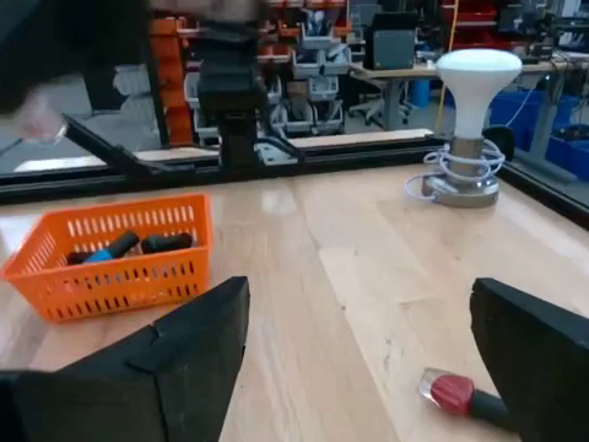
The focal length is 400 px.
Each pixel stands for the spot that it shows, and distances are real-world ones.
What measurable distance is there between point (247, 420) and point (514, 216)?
0.381 meters

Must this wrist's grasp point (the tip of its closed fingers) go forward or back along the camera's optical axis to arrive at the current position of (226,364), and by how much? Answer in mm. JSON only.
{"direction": "back", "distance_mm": 20}

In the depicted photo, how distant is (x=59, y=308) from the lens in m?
0.317

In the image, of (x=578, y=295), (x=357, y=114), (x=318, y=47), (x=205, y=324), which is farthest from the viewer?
(x=357, y=114)

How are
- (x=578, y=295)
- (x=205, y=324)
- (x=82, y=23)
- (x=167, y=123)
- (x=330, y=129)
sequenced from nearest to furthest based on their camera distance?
(x=205, y=324) < (x=82, y=23) < (x=578, y=295) < (x=330, y=129) < (x=167, y=123)

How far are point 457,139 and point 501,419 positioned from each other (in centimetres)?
35.1

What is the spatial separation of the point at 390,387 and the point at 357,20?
7.292 ft

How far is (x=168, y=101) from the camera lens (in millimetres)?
2521

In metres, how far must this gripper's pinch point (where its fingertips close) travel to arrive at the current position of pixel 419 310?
0.236

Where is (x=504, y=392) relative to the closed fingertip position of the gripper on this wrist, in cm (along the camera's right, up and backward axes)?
(3.0, -2.0, 2.3)

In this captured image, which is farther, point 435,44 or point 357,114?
point 357,114

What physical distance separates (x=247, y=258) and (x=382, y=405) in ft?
0.665

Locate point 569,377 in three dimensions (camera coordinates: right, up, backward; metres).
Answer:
(0.048, -0.027, -0.065)

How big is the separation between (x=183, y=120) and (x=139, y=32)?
8.341 feet

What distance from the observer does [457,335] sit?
29.3 cm

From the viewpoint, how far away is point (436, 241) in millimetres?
415

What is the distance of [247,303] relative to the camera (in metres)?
0.105

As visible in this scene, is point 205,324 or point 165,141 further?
point 165,141

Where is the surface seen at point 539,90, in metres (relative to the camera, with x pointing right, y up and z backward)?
(1.710, 0.913, -2.648)

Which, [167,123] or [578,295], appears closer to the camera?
[578,295]

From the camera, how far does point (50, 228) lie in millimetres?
380

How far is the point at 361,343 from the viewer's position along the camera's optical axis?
0.292 metres

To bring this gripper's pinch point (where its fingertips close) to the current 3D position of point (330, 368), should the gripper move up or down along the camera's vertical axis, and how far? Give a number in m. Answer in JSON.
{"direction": "down", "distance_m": 0.084}

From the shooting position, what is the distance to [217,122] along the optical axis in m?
0.557

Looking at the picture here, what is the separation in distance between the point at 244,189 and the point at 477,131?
312mm

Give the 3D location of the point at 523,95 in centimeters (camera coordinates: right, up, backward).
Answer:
(167.1, 91.9, -277.9)

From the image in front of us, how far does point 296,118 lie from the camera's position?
2187mm
